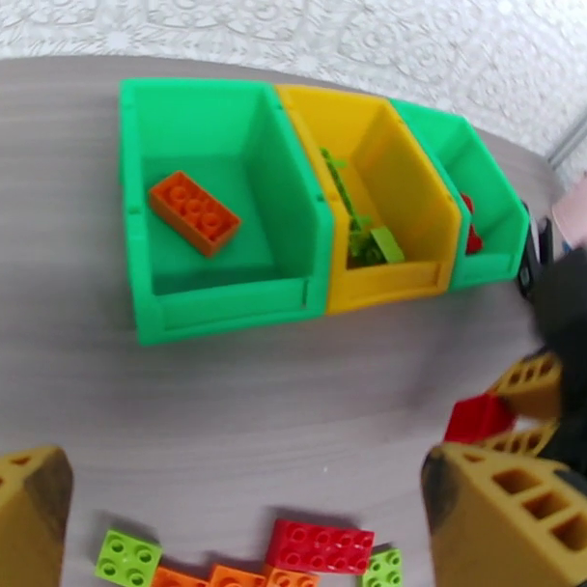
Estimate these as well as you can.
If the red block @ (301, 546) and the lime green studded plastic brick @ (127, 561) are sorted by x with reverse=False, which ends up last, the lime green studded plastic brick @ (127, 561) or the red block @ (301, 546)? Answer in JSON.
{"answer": "the red block"}
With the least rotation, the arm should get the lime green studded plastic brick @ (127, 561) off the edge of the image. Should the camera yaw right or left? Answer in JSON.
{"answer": "right"}
